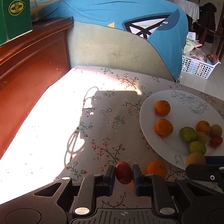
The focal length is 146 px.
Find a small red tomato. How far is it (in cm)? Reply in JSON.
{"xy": [124, 172], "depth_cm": 13.2}
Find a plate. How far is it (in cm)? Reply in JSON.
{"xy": [148, 108], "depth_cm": 28.0}
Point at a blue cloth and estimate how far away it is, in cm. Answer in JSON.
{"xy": [124, 24], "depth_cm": 27.5}
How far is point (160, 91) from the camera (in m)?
0.31
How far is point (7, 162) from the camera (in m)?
0.20
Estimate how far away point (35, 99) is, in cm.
28.6
